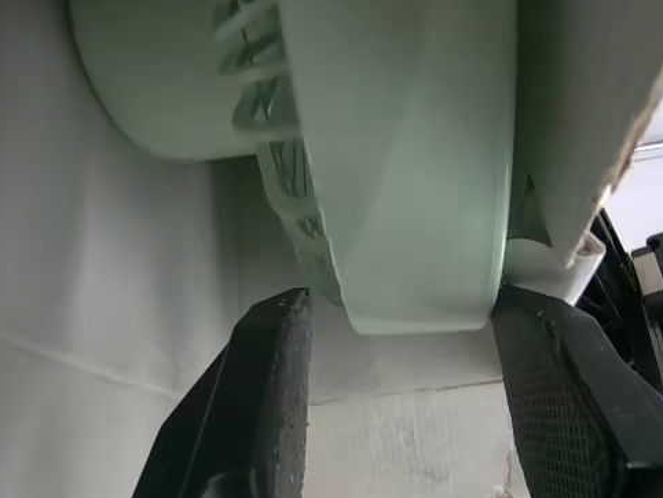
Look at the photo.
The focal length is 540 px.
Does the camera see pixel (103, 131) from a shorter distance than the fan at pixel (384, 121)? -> no
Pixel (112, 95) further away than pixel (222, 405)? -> yes
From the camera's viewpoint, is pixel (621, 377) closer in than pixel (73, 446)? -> yes
